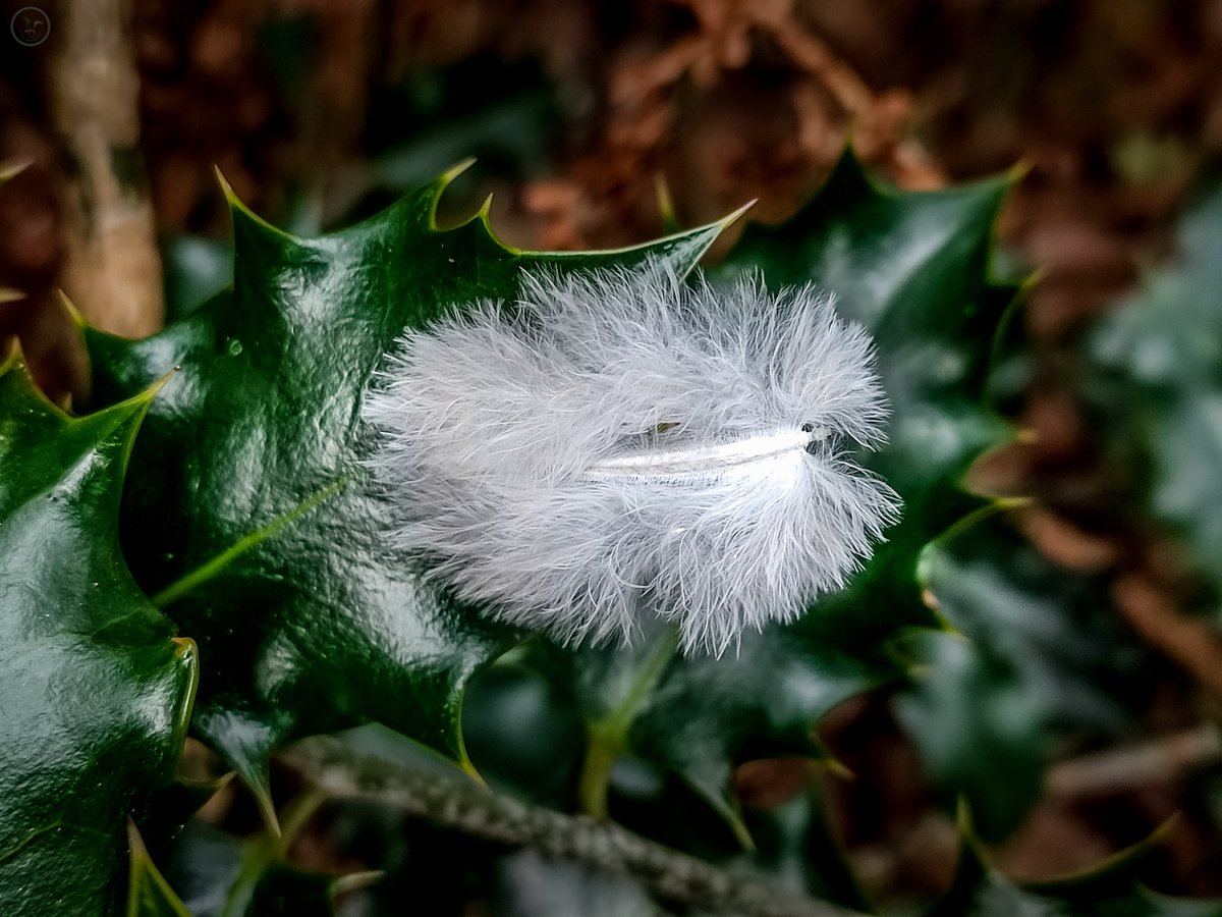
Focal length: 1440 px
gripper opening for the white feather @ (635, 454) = 28 mm
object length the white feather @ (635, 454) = 40 mm
